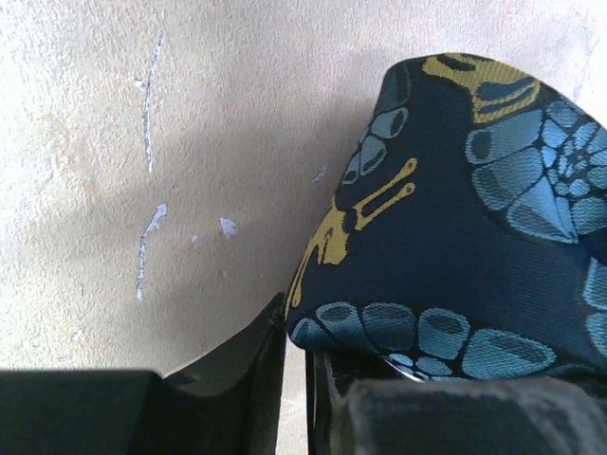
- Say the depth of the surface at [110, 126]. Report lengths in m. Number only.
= 0.108
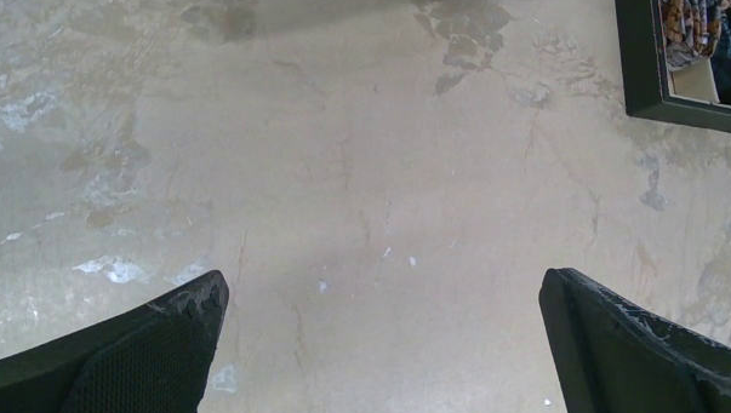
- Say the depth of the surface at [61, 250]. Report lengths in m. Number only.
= 0.324
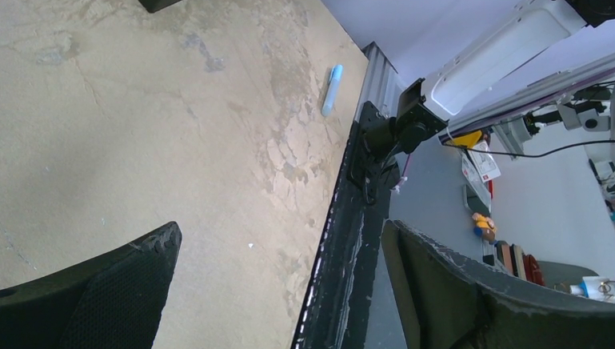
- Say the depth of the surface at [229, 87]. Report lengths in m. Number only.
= 0.437
